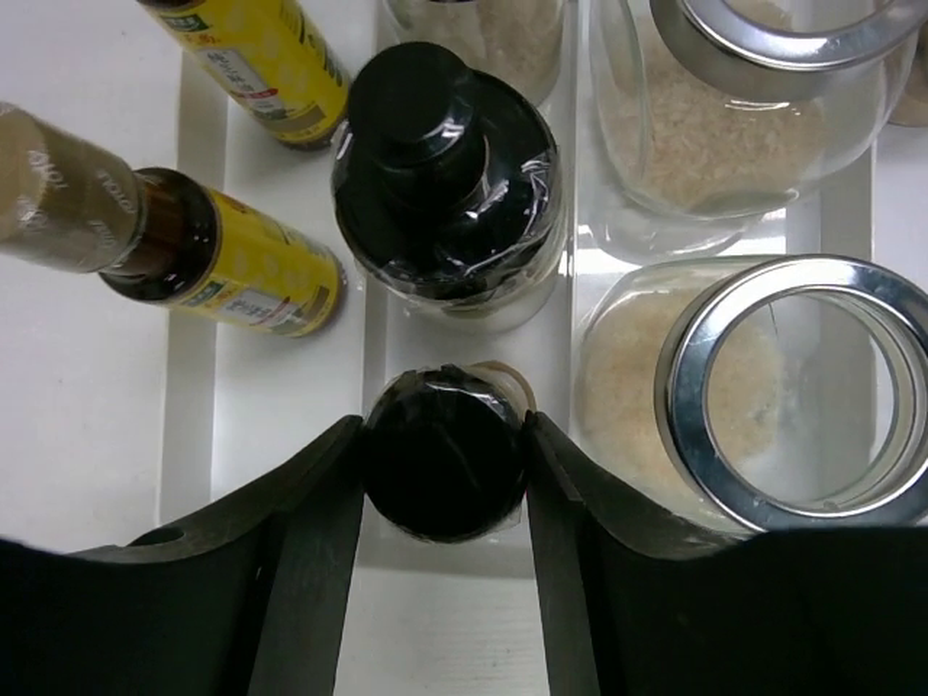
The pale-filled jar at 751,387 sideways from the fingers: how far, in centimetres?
12.1 centimetres to the right
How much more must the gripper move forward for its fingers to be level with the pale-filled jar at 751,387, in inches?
2.2 inches
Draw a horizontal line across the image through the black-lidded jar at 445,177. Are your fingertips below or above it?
below
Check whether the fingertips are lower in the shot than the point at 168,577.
no
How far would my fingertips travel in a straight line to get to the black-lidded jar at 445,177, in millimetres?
64 millimetres
